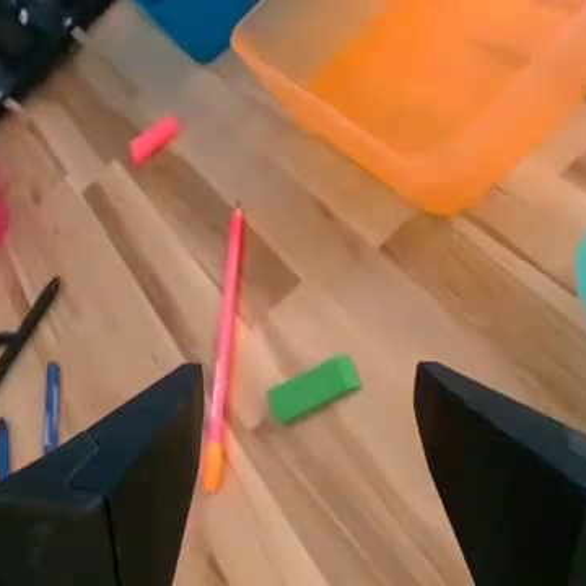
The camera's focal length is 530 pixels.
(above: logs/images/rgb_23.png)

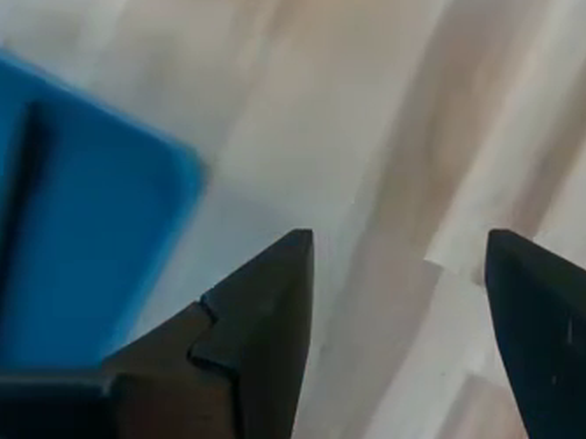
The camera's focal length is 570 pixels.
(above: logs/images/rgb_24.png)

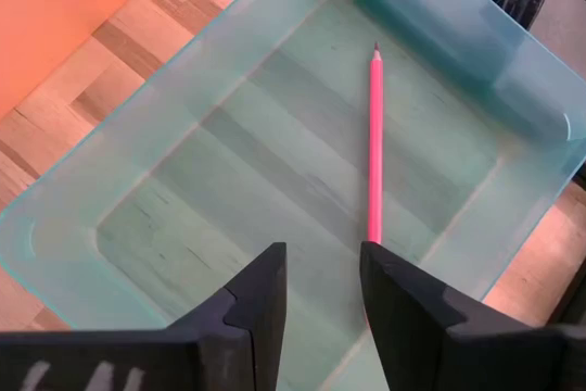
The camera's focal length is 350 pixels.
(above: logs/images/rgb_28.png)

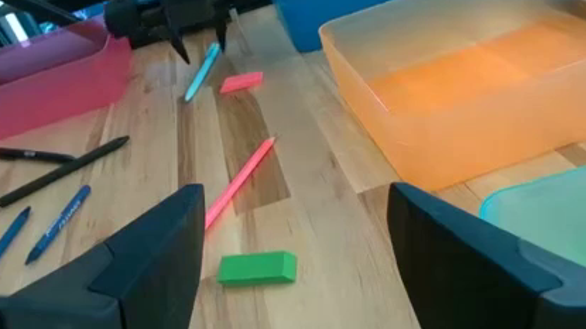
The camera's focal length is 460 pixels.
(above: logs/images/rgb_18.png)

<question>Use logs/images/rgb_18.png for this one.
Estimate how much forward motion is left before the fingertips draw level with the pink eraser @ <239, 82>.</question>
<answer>40.4 cm</answer>
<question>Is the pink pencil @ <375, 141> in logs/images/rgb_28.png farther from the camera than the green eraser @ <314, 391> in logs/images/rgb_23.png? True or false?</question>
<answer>False</answer>
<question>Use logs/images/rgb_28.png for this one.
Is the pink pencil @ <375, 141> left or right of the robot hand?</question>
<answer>Right</answer>
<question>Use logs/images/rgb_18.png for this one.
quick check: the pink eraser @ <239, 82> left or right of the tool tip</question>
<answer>Left</answer>
